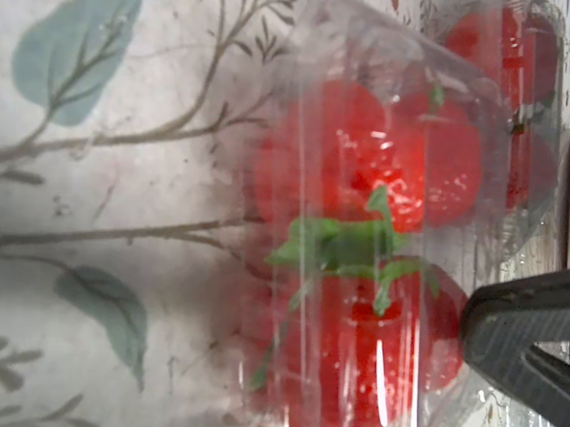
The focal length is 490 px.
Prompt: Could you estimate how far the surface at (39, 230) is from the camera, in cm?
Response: Looks like 7.9 centimetres.

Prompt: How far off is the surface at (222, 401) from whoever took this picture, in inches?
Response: It's roughly 4.4 inches from the lens.

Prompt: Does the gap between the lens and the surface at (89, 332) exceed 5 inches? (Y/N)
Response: N

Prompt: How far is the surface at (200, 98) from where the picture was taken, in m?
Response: It's roughly 0.104 metres from the lens.

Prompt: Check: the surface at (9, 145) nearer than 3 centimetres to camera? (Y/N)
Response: N

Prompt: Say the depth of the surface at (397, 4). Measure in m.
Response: The camera is 0.173 metres from the surface at (397, 4).

